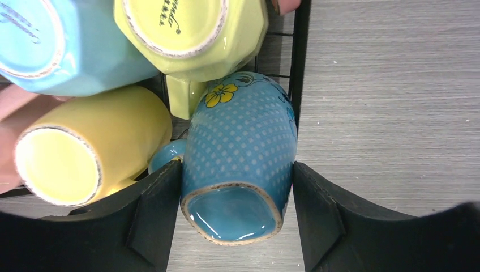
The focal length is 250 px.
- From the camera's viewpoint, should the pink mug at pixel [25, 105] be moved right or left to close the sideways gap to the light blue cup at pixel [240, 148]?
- Right
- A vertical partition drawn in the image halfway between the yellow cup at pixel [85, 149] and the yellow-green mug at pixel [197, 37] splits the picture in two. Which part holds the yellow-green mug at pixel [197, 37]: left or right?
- Right
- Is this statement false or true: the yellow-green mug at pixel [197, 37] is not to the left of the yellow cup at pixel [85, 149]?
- True
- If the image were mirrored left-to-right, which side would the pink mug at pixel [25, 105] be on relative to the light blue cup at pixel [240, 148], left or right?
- Right
